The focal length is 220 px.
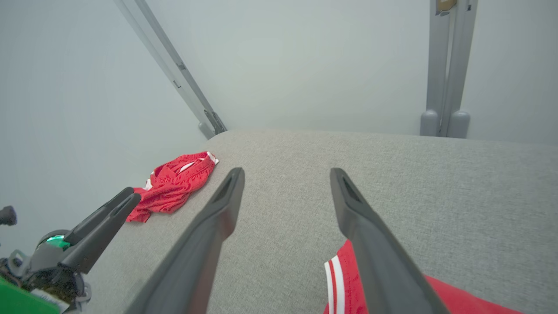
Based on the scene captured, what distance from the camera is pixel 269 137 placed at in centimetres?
50.2

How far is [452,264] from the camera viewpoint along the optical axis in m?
0.197

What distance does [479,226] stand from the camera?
21.3cm

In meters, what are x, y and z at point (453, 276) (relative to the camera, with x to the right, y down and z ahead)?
(0.161, 0.110, 0.191)

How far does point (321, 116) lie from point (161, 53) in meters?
0.717

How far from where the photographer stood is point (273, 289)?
0.794 ft

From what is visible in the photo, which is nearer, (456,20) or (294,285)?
(294,285)

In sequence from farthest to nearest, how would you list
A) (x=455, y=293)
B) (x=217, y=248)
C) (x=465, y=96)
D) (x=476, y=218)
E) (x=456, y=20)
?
(x=465, y=96) > (x=456, y=20) > (x=476, y=218) > (x=455, y=293) > (x=217, y=248)

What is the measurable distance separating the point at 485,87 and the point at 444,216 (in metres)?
0.413

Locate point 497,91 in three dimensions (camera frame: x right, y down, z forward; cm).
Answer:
(47.5, -14.1, 44.7)

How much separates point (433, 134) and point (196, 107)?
0.960 metres

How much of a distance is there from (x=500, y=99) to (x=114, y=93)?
1.142m

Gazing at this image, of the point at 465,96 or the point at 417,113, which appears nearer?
the point at 465,96

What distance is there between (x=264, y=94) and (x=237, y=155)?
432 millimetres

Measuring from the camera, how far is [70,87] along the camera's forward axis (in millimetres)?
673

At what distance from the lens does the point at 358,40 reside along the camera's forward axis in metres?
0.530

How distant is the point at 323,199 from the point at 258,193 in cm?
11.3

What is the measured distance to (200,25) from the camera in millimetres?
764

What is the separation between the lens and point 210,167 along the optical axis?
0.462m

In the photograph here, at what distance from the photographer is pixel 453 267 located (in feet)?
0.640

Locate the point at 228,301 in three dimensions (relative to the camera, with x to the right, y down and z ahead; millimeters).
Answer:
(-60, 173, 253)

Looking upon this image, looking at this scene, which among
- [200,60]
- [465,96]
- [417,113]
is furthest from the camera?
[200,60]

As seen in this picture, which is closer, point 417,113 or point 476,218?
point 476,218
